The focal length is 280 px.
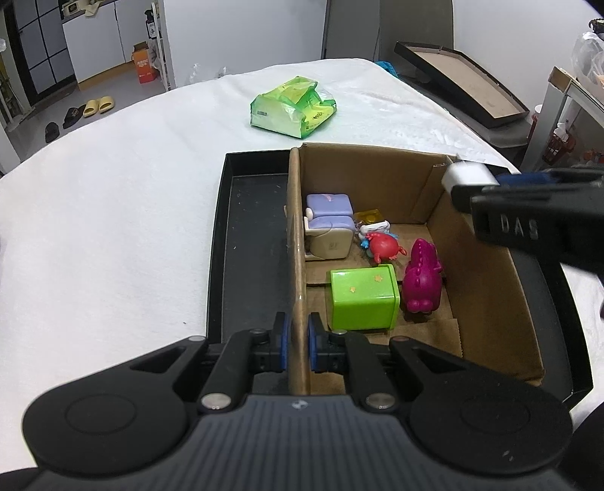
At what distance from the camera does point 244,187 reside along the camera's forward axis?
311mm

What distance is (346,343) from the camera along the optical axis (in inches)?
3.74

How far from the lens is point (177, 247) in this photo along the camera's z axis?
0.878 feet

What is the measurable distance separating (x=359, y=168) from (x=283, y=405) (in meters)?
0.203

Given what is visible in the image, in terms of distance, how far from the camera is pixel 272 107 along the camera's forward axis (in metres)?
0.362

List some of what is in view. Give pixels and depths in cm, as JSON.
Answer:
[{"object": "tray", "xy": [249, 242], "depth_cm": 27.0}]

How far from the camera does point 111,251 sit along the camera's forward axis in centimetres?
26.0

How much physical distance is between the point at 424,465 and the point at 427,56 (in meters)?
0.925

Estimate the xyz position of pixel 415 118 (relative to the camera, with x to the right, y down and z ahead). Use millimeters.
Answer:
(222, -249, 451)

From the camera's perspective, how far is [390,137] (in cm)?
40.2

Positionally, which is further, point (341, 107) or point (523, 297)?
point (341, 107)

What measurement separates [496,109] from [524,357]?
30.67 inches

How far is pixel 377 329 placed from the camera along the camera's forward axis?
0.670ft

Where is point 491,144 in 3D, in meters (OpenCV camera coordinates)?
(0.430, -0.236, 0.480)

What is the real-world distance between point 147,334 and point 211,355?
163 millimetres

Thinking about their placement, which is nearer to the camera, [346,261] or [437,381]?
[437,381]

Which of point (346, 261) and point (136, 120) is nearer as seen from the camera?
point (346, 261)

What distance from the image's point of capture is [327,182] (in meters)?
0.234
